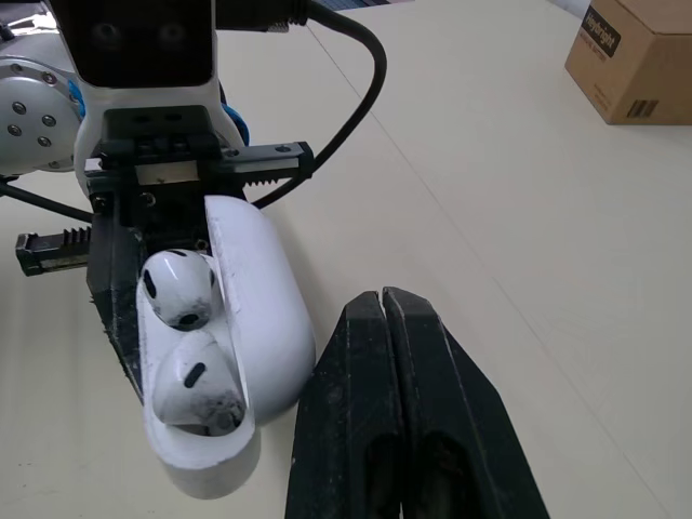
distance from camera to the white earbud at pixel (198, 391)? Report lengths in inches. A rough figure will do.
=> 3 inches
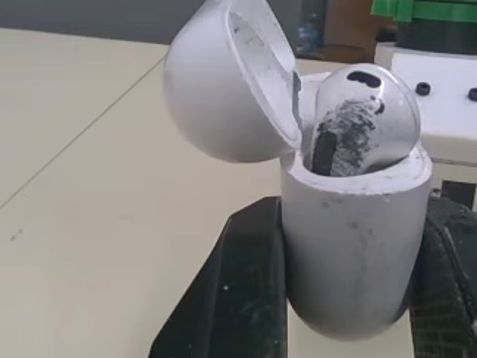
distance from camera to the earbud at pixel (367, 123)? Report lengths in inches. A rough figure will do.
=> 3 inches
